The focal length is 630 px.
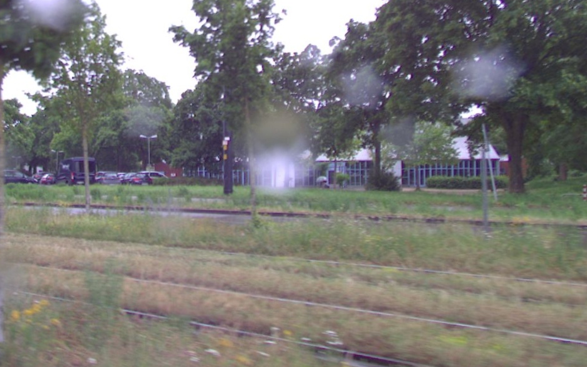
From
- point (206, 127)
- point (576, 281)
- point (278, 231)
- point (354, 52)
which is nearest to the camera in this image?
point (576, 281)

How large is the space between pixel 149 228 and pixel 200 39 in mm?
4219

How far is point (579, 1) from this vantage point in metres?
25.9

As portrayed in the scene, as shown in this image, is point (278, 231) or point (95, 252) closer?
point (95, 252)

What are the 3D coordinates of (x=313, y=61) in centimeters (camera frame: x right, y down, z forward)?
(127, -808, 4353)

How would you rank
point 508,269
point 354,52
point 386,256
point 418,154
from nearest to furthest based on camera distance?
1. point 508,269
2. point 386,256
3. point 354,52
4. point 418,154

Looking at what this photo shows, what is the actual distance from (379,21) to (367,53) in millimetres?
3970

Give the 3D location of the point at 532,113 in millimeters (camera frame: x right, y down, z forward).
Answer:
(8602, -2563, 25327)

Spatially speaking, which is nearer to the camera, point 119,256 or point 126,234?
point 119,256

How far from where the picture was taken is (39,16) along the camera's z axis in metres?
3.67

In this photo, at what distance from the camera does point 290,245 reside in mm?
11700

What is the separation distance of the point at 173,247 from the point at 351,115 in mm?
24107

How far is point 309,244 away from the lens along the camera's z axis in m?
11.4

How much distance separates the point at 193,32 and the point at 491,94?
1500 cm

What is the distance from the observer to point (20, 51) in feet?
12.9

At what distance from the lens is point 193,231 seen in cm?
1304

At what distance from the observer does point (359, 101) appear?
3579cm

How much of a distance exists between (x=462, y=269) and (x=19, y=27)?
25.1 ft

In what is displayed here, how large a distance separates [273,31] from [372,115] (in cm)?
2172

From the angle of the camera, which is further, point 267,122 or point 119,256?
point 267,122

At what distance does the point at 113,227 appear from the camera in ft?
46.3

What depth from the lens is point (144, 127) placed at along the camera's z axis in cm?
6171

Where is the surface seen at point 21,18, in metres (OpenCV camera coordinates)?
(-1.71, -1.02, 3.69)
